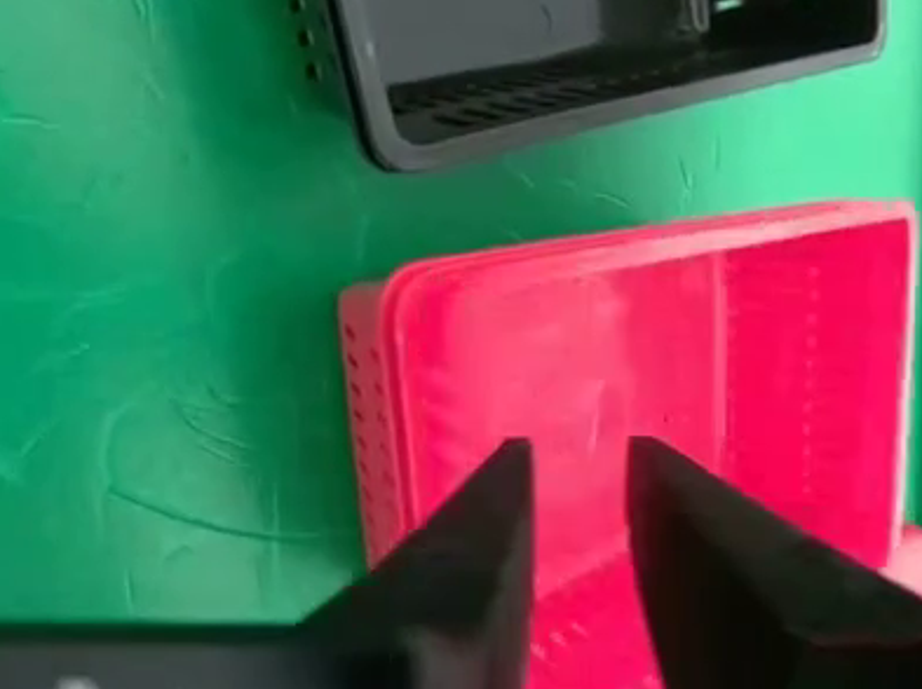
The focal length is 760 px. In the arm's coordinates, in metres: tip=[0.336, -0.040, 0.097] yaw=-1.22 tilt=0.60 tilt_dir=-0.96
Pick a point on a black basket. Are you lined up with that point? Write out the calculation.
Black basket: pixel (519, 26)
Spot straight below the gripper: (344, 351)
Offset right in the image: about 0.050 m
Offset up in the image: about 0.079 m
Image right, in the arm's axes = (cos(yaw), sin(yaw)) = (cos(-1.22), sin(-1.22)) = (0.344, -0.939)
Image up, in the arm's axes = (-sin(yaw), cos(yaw)) = (0.939, 0.344)
Move = offset right * image right + offset up * image up = 0.050 * (0.344, -0.939) + 0.079 * (0.939, 0.344) = (0.091, -0.020) m
Target = tip + move = (0.336, -0.040) + (0.091, -0.020) = (0.427, -0.060) m
Distance to move = sqrt(0.091^2 + (-0.020)^2) = 0.093 m
Lined up (within 0.02 m)? 0.093 >= 0.02, so no
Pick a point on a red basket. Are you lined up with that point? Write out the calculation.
Red basket: pixel (707, 333)
Spot straight below the gripper: (344, 351)
Offset right in the image: about 0.113 m
Offset up in the image: about -0.006 m (as if seen from straight overhead; perspective puts the point's pixel above the landing spot)
Image right, in the arm's axes = (cos(yaw), sin(yaw)) = (cos(-1.22), sin(-1.22)) = (0.344, -0.939)
Image up, in the arm's axes = (-sin(yaw), cos(yaw)) = (0.939, 0.344)
Move = offset right * image right + offset up * image up = 0.113 * (0.344, -0.939) + (-0.006) * (0.939, 0.344) = (0.033, -0.108) m
Target = tip + move = (0.336, -0.040) + (0.033, -0.108) = (0.369, -0.148) m
Distance to move = sqrt(0.033^2 + (-0.108)^2) = 0.113 m
Lined up (within 0.02 m)? 0.113 >= 0.02, so no
